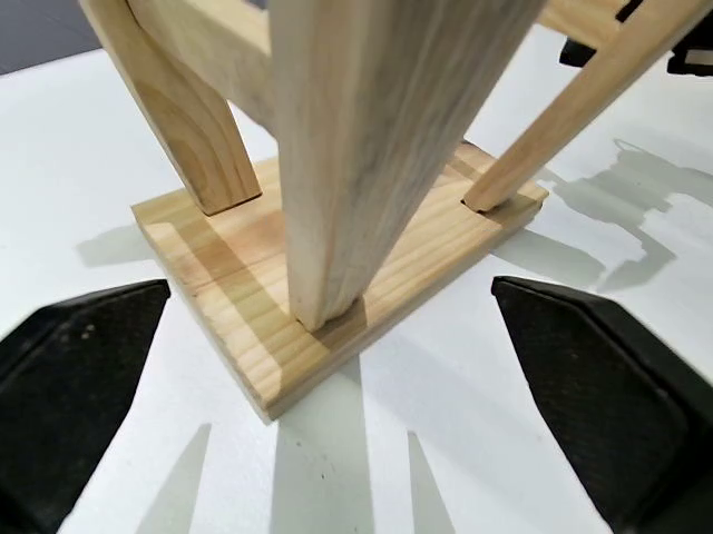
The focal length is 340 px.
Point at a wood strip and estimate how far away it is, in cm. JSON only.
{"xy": [607, 77], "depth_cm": 15.1}
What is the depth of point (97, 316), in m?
0.071
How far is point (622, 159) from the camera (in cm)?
32.1
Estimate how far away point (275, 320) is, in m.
0.155
